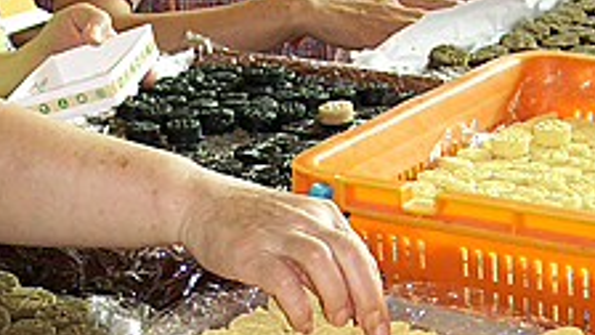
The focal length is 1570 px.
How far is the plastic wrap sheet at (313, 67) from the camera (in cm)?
234.0
